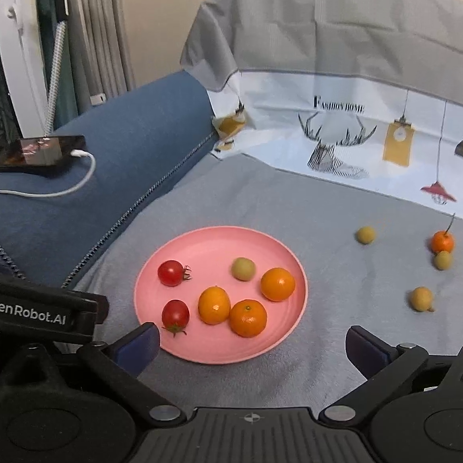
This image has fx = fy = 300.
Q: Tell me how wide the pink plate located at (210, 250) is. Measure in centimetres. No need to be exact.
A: around 20 centimetres
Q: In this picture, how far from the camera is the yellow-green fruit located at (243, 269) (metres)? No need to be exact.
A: around 0.36 metres
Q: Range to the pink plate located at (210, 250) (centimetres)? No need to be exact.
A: around 39 centimetres
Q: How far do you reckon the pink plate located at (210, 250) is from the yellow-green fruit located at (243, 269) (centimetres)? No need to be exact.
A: around 6 centimetres
